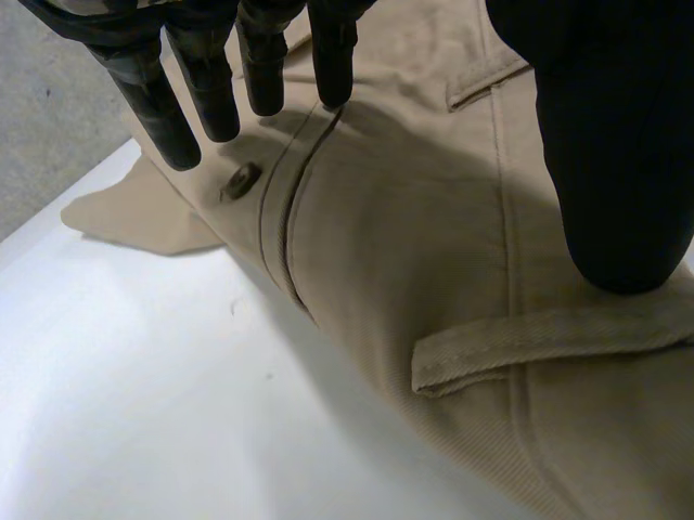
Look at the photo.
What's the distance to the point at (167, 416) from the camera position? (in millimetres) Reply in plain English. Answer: From the viewpoint of this photo, the point at (167, 416) is 173 mm away.
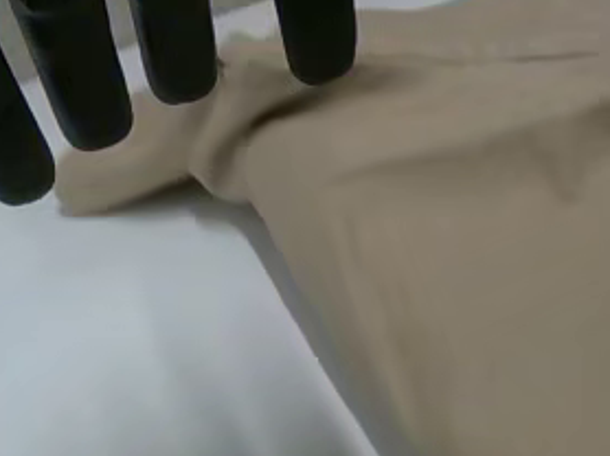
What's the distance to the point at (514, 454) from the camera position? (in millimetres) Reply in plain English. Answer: From the viewpoint of this photo, the point at (514, 454) is 225 mm away.
